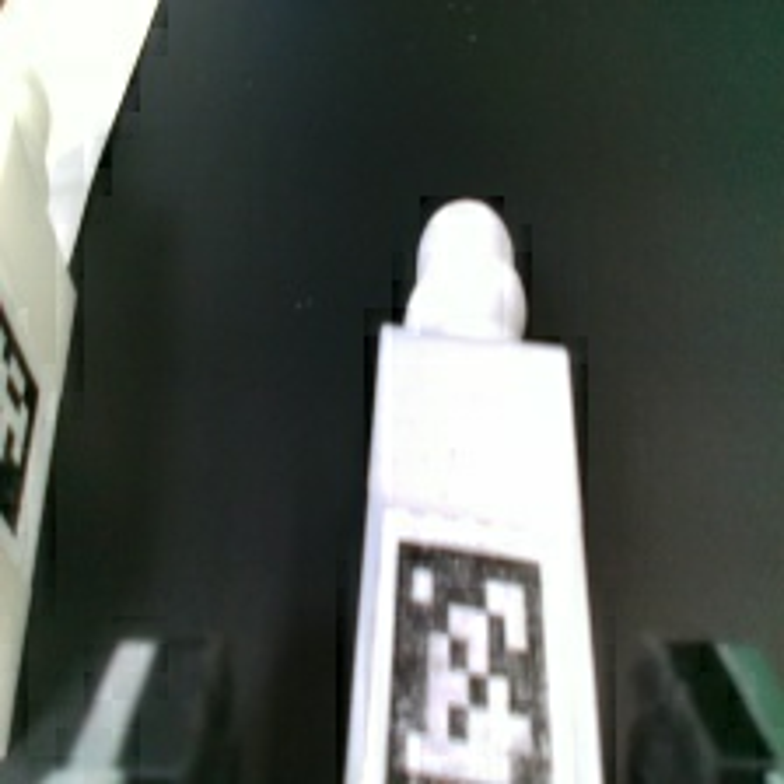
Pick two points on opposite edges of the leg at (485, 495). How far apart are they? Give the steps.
Physical size: about 2.9 cm
Opposite edges: (369, 495), (579, 495)
Size in the image = 579 - 369 = 210 px
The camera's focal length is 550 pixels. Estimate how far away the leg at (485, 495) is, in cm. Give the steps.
Depth = focal length * physical size / size in the image = 550 * 2.9 / 210 = 7.6 cm
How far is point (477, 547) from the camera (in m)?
0.074
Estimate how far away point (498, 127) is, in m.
0.161
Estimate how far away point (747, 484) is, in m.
0.118
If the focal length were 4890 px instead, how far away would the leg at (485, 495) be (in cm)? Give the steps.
Depth = focal length * physical size / size in the image = 4890 * 2.9 / 210 = 67.5 cm
